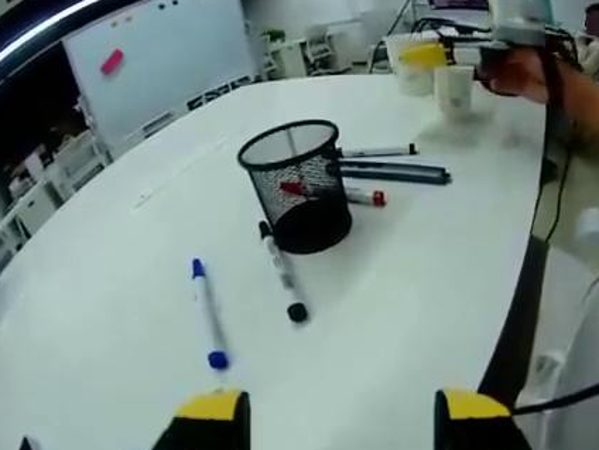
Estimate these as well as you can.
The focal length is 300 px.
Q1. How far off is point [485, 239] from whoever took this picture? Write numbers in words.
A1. twenty-three centimetres

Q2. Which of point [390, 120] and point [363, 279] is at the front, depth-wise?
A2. point [363, 279]

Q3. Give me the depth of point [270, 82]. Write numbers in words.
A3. one hundred twelve centimetres

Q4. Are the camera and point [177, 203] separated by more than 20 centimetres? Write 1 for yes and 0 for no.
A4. 1

